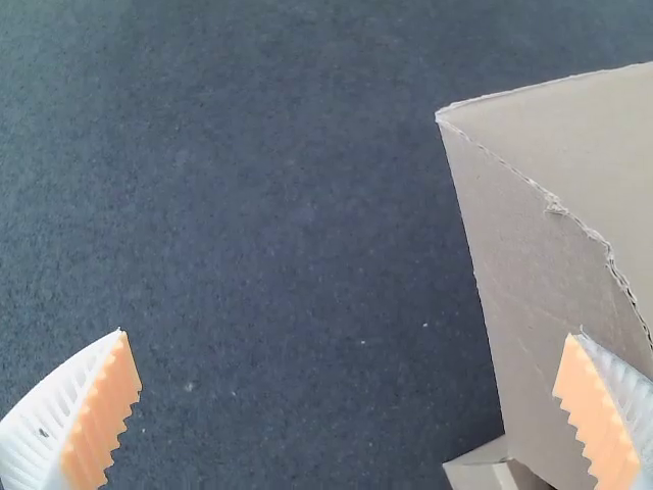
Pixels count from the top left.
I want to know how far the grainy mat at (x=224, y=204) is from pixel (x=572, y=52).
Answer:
29.0 cm
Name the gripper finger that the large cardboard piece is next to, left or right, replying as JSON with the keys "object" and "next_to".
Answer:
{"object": "large cardboard piece", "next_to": "right gripper finger"}
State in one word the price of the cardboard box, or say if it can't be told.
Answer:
Unknown
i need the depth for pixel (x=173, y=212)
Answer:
31.1 cm
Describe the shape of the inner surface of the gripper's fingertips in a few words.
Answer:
Ridged, with wavy teeth
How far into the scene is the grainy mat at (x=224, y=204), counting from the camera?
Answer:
31.5 cm
